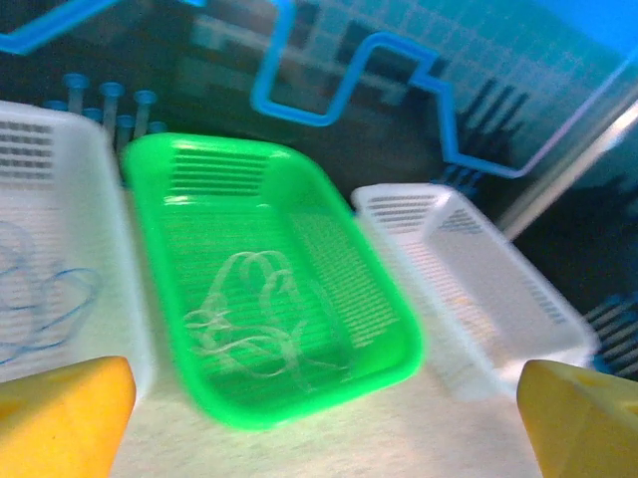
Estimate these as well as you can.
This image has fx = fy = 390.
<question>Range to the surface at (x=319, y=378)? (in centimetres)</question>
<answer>44.1 cm.</answer>
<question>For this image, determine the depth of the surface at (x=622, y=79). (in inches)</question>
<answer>27.1 in.</answer>
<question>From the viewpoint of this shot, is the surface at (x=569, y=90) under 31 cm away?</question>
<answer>No.</answer>
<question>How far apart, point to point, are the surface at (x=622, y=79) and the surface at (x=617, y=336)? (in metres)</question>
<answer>0.469 m.</answer>
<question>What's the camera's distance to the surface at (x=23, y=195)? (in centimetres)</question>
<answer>43.5 cm.</answer>
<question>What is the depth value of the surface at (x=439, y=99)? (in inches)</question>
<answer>24.0 in.</answer>
